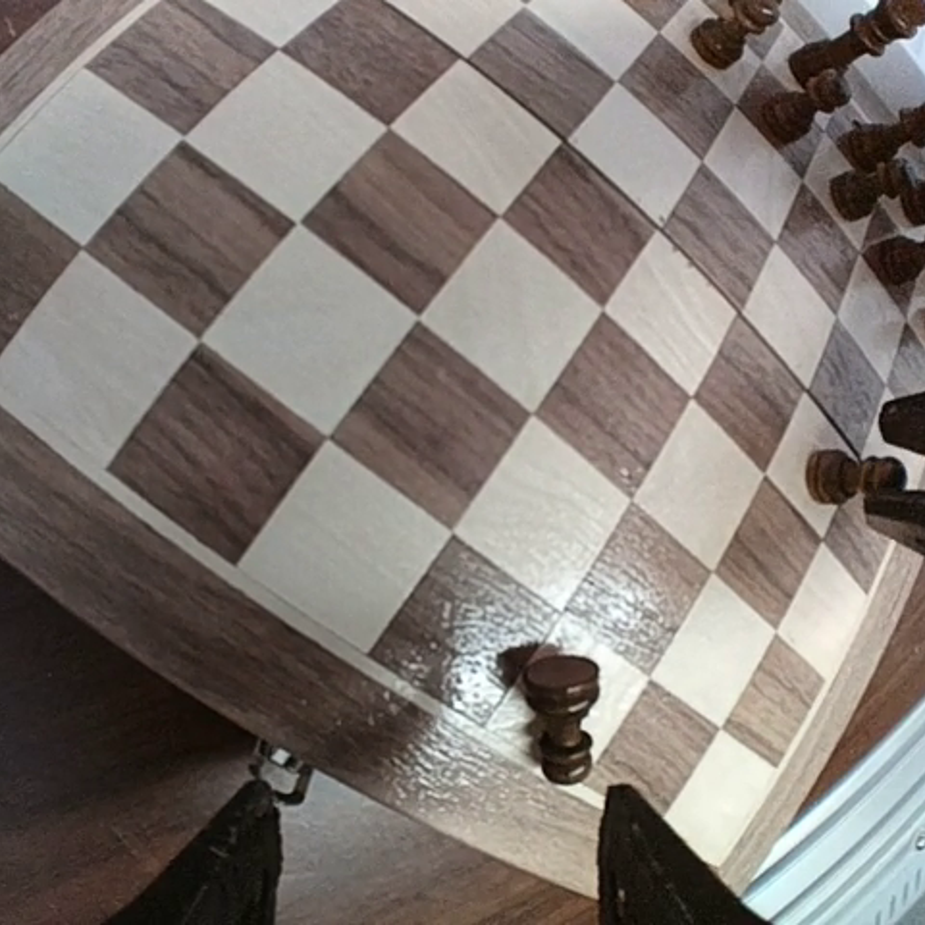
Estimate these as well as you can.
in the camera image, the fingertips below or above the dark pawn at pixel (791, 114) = below
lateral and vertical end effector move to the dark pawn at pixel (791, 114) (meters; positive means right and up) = (0.101, 0.123)
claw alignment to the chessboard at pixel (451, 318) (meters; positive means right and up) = (0.002, 0.064)
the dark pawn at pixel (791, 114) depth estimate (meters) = 0.149
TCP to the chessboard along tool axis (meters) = 0.067
